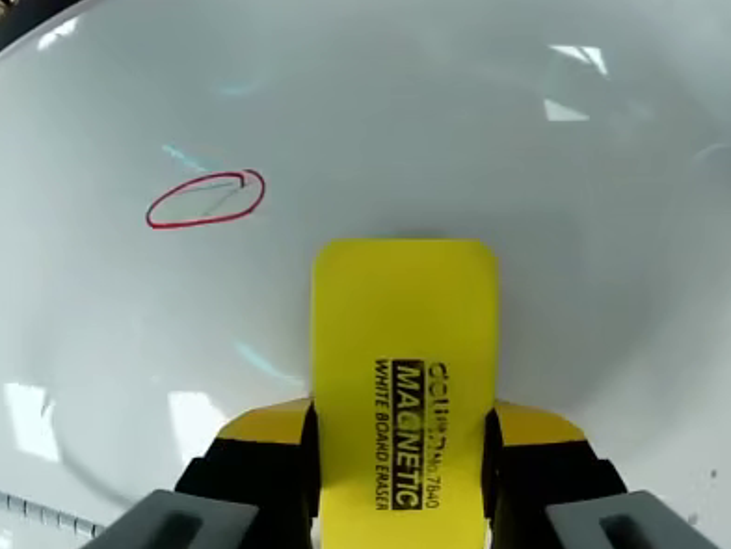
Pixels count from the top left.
Question: What's the depth to the whiteboard near (x=577, y=60)? Give it in inches. Just the number.
Answer: 5.1

Question: Is the spot at pixel (x=153, y=270) further away from the camera than the eraser near (x=404, y=414)?
Answer: Yes.

Question: Say which is nearer to the lens: the spot at pixel (x=638, y=51) or the spot at pixel (x=410, y=335).
Answer: spot at pixel (x=410, y=335)

Question: Range to the spot at pixel (x=575, y=90)? Give it in inches. Just the number.
Answer: 5.1

Question: Pick the nearer of the spot at pixel (x=499, y=425) and the spot at pixel (x=625, y=220).
Answer: spot at pixel (x=499, y=425)

Question: Depth to the spot at pixel (x=694, y=224), please. Give it in inches. Just the number.
Answer: 4.7

